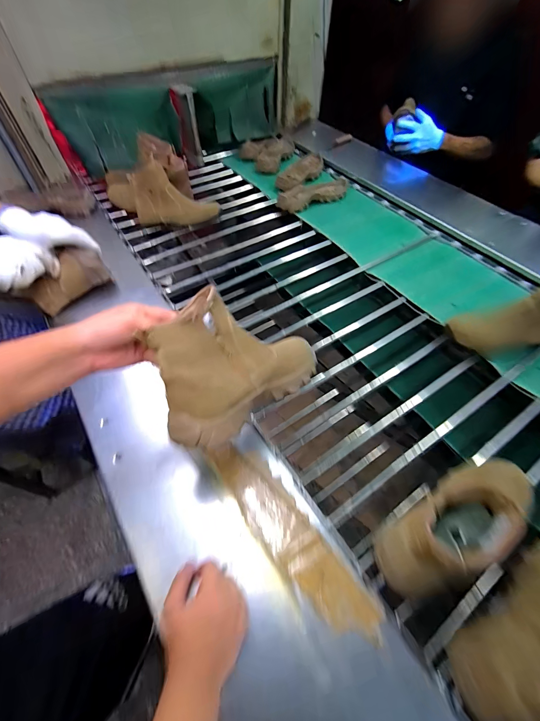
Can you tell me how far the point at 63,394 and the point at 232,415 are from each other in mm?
588

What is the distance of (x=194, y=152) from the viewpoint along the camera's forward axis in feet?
4.03

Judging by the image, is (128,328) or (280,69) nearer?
(128,328)

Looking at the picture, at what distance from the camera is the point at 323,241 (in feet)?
2.87

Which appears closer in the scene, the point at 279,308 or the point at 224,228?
the point at 279,308

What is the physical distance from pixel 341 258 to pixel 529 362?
0.50 metres

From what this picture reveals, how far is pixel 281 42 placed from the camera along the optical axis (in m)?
1.01

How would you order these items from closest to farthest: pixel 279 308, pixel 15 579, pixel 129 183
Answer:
pixel 279 308, pixel 129 183, pixel 15 579

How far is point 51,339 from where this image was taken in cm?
32.9

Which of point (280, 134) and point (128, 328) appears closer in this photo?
point (128, 328)

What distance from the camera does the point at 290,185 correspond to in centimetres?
102.3

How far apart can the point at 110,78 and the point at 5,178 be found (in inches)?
17.30

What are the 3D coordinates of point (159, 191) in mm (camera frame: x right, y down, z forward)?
(-306, -466, 831)

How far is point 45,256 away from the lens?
1.971ft

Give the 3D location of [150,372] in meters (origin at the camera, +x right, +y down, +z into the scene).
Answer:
(-0.291, 0.030, 0.732)

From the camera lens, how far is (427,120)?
1058mm

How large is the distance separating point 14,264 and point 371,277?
780 millimetres

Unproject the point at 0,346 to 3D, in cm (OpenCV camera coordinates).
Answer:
(-29.2, -1.5, 32.6)

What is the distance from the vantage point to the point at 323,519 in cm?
47.0

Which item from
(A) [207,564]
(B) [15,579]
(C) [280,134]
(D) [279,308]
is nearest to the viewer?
(A) [207,564]

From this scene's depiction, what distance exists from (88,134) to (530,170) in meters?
1.53

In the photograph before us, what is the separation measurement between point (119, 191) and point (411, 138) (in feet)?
3.36

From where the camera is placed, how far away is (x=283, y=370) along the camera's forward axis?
1.427 feet
